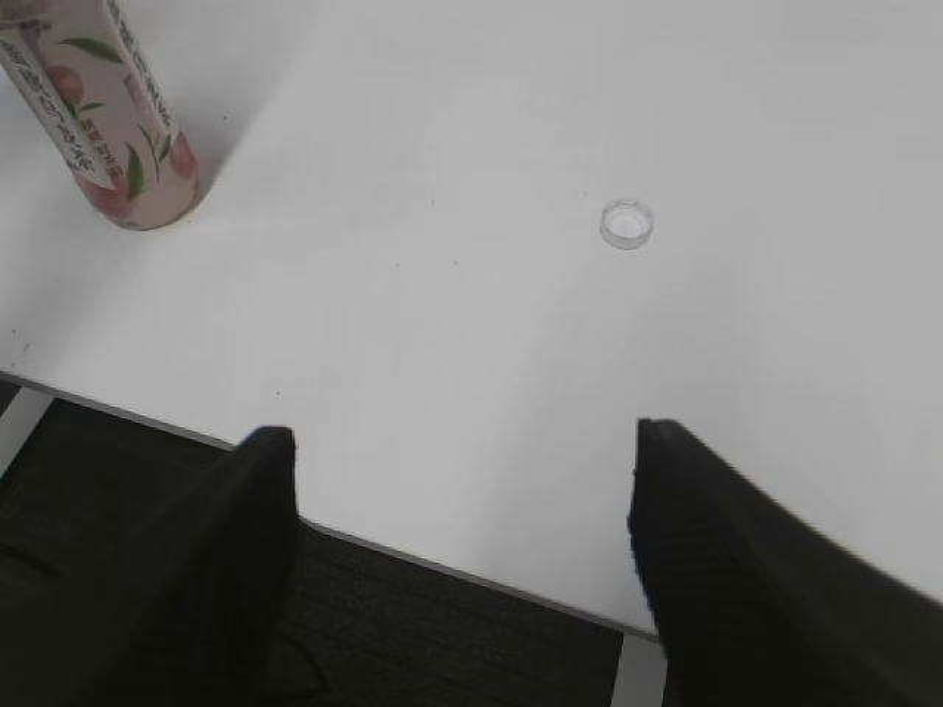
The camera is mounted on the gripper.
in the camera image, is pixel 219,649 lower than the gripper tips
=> Yes.
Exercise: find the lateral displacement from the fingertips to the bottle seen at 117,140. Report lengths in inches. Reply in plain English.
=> The sideways correction needed to align the end effector with the bottle seen at 117,140 is 6.9 inches to the left.
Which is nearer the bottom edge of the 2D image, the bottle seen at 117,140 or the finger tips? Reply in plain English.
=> The finger tips are nearer the bottom of the 2D image than the bottle seen at 117,140.
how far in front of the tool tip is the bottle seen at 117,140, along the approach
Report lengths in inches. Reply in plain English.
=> Moving straight along its axis, the tool tip reaches the level of the bottle seen at 117,140 after 11.2 inches.
